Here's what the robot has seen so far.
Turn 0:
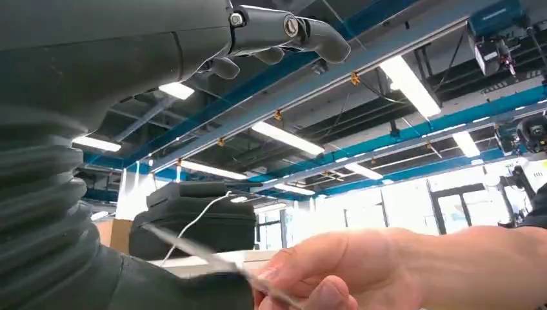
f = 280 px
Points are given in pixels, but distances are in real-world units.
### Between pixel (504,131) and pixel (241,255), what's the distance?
4.38 meters

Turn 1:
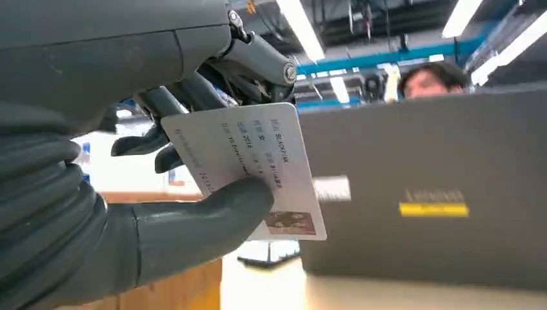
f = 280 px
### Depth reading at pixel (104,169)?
0.60 meters

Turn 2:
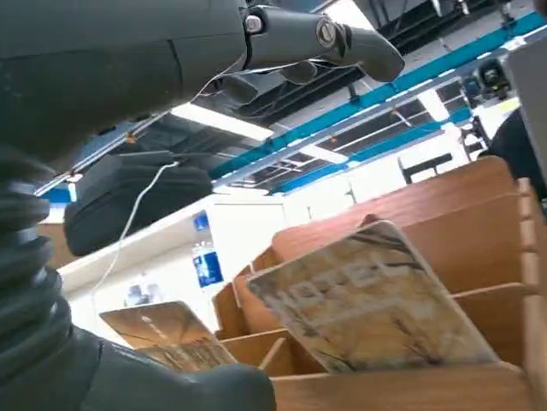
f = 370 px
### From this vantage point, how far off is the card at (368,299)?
0.10 meters

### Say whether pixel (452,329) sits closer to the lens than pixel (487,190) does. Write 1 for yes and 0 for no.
1

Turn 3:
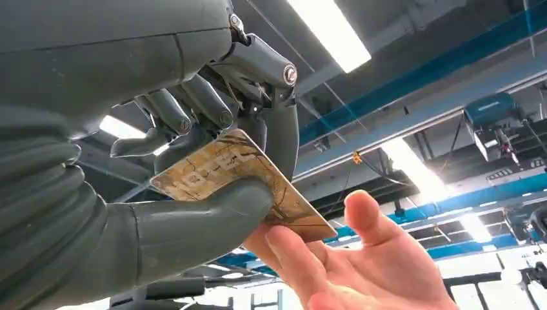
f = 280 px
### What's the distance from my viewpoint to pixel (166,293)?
0.50 meters

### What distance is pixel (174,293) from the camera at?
0.51 meters

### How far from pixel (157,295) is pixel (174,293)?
0.03 meters

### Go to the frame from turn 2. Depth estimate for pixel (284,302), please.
0.11 meters

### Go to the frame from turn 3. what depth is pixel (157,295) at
0.49 meters

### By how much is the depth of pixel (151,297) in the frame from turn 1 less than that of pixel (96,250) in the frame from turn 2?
0.55 meters

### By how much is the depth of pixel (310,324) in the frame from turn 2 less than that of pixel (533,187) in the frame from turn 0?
1.41 meters

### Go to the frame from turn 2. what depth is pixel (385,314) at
0.10 meters

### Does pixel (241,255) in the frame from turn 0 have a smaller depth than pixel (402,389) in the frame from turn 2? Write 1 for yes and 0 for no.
0

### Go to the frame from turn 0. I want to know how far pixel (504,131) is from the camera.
3.56 meters

